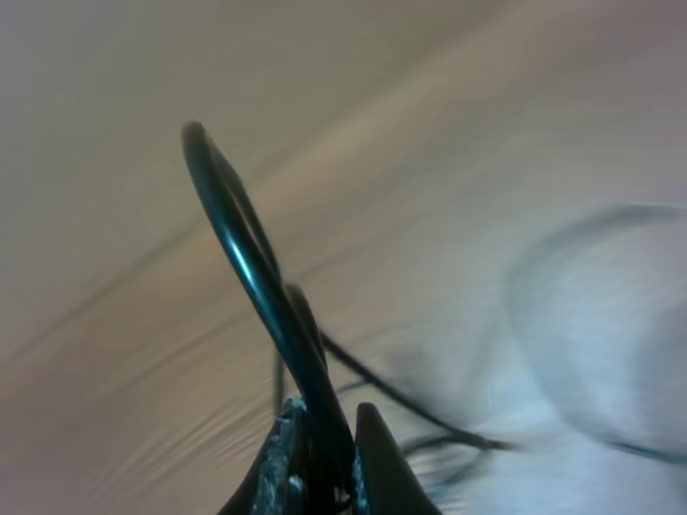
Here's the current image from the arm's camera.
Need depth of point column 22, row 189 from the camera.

20.2 in.

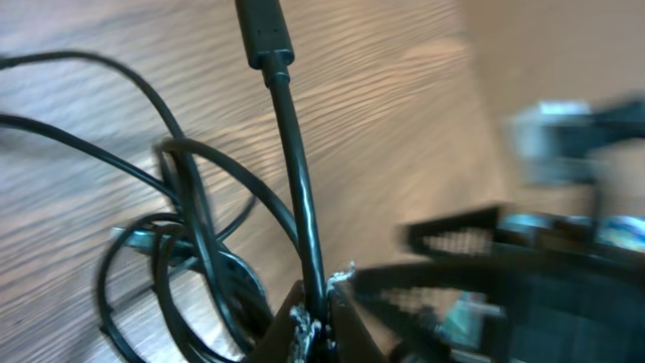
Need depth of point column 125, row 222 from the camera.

10.4 in.

